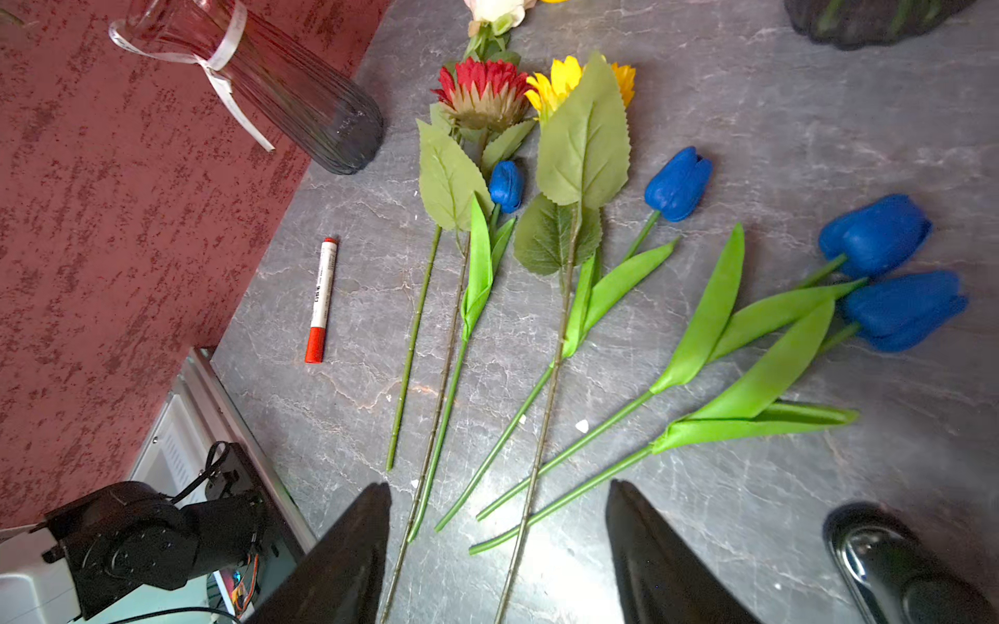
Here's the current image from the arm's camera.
[request] If I wanted my jaws lined up with the stem seen at column 414, row 330, how far would I slide sideways?
A: left 8.1 cm
B: right 8.1 cm
[reply] A
[request] If I wanted my jaws lined up with the red-capped marker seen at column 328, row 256, how far would I slide sideways?
A: left 20.4 cm
B: right 20.4 cm
[reply] A
[request] If I wanted my jaws lined up with the blue tulip seen at column 508, row 178, how far would I slide sideways in centimeters?
[reply] right 1.1 cm
[request] Moving forward 10 cm along where it's aimed, does the hand stay short of the blue tulip seen at column 508, row 178?
A: Yes
B: No
[reply] A
[request] How far must you still advance to be level with the stem seen at column 414, row 330?
A: 44.2 cm
B: 7.1 cm
C: 24.0 cm
D: 13.0 cm
[reply] C
[request] Report the distance the red-capped marker lies ahead of the fingertips along the gripper's heading.
A: 34.2 cm
B: 17.1 cm
[reply] A
